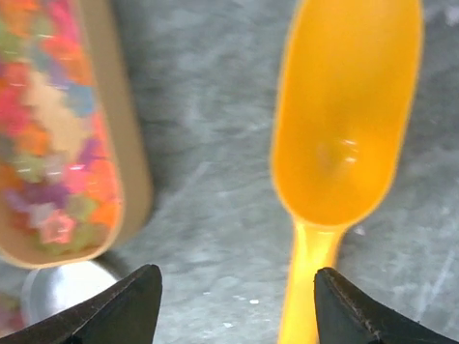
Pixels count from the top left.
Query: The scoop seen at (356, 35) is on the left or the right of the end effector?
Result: right
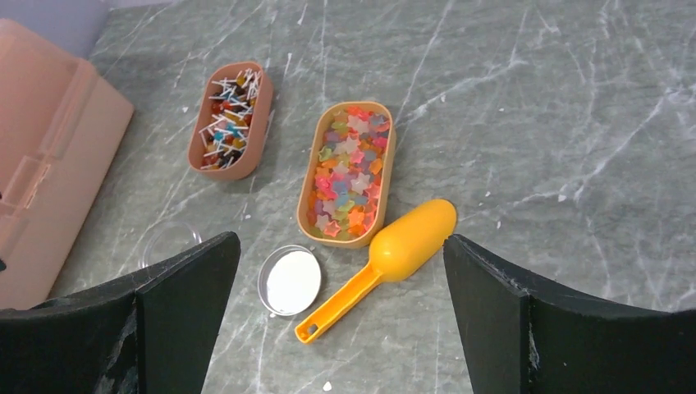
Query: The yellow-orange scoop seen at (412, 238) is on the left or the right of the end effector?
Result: right
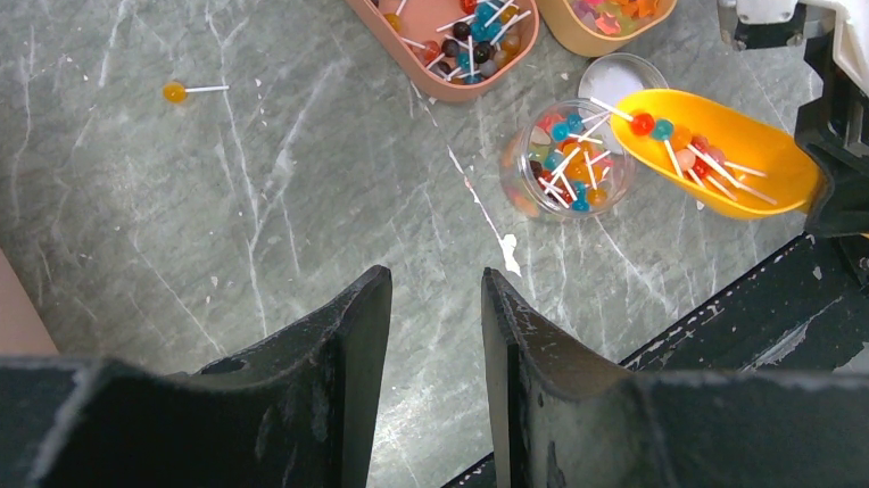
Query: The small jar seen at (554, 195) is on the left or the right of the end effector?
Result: right
